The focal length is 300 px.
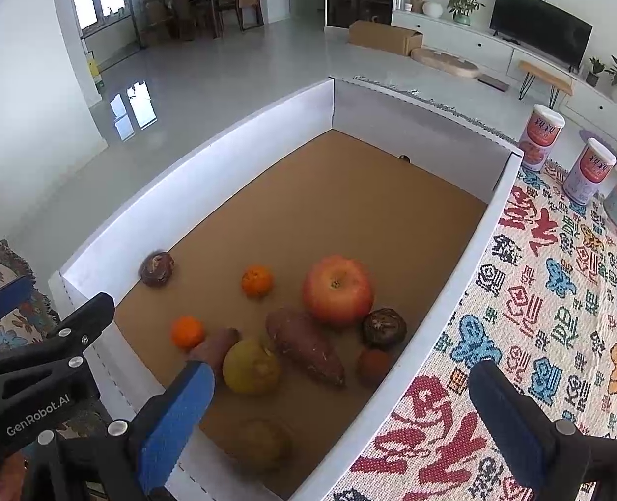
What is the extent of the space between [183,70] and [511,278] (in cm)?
310.9

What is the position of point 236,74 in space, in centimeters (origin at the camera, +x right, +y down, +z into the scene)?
(-60.6, -141.7, 209.8)

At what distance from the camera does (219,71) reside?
218.9 cm

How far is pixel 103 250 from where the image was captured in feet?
0.88

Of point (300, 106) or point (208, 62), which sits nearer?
point (300, 106)

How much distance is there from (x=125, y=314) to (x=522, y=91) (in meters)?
2.89

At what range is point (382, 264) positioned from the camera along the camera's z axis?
327 millimetres

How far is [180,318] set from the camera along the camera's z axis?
27.7 centimetres

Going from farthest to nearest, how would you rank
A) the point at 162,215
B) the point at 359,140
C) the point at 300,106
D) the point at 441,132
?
the point at 359,140 → the point at 300,106 → the point at 441,132 → the point at 162,215

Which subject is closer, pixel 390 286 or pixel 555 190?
pixel 390 286

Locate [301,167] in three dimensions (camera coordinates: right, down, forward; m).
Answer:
(-0.012, -0.122, 0.431)

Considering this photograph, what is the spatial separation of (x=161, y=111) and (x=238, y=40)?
5.643ft

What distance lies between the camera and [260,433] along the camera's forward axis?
0.20 metres

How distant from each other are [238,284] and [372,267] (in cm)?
14.8

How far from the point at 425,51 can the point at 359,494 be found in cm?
295.5

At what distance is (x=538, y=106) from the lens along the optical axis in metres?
0.37

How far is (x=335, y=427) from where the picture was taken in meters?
0.23

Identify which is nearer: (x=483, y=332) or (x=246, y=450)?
(x=246, y=450)

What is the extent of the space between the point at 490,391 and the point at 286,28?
13.352 ft

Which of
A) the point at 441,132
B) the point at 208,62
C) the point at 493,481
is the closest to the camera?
the point at 493,481

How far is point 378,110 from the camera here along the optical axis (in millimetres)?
407

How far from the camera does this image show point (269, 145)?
40.3 cm

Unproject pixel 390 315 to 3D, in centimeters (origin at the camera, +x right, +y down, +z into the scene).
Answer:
(7.4, 5.9, 26.3)
